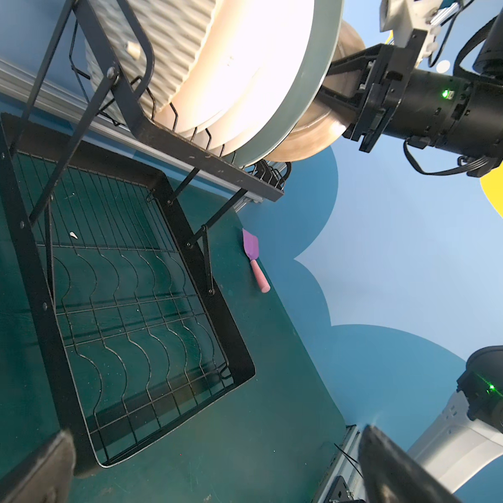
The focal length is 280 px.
> sideways and vertical correction to aim the gripper at the grey-green plate at (251,152)? No need to be exact.
right by 4cm, up by 7cm
> how far is the hand from the dish rack at (145,353) at the finger tips
No need to be exact.
32cm
> The grey-green plate at (251,152) — how far ahead of the fingertips along the approach axis? No need to be exact.
24cm
